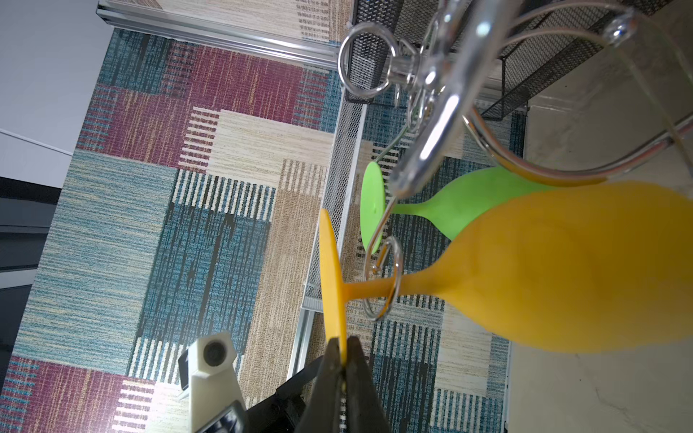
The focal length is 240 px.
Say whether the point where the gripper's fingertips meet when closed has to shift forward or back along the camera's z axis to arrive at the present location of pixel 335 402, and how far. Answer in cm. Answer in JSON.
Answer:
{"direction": "back", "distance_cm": 3.0}

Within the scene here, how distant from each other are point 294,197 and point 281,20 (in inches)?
13.28

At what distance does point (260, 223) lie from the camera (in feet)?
1.71

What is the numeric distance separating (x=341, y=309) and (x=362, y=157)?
487 mm

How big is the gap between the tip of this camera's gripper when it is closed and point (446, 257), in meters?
0.07

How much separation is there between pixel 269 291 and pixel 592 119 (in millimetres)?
622

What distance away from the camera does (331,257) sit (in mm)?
106

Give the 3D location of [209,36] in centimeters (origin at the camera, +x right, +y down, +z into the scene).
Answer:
(-29.4, -36.6, 53.7)

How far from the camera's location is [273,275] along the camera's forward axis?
20.15 inches

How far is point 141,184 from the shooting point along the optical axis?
511mm

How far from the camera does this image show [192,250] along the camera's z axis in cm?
50.4

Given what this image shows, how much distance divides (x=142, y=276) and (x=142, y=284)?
0.02 m

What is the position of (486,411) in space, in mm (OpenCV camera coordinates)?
(300, 384, 508)

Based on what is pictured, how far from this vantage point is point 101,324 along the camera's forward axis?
478 millimetres

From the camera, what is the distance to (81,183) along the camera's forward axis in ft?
1.65

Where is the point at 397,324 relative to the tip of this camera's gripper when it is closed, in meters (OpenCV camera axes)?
(0.116, 0.168, 0.422)

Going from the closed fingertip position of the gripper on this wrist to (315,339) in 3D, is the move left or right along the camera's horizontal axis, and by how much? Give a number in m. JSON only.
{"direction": "left", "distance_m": 0.056}

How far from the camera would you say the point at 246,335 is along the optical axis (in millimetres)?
495

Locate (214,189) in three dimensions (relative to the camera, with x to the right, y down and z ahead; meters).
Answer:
(-0.273, -0.048, 0.521)

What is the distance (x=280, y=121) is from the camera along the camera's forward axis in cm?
54.7

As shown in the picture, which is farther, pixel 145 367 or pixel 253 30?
pixel 253 30

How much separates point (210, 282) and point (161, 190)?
209 mm

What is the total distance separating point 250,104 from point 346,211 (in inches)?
12.58
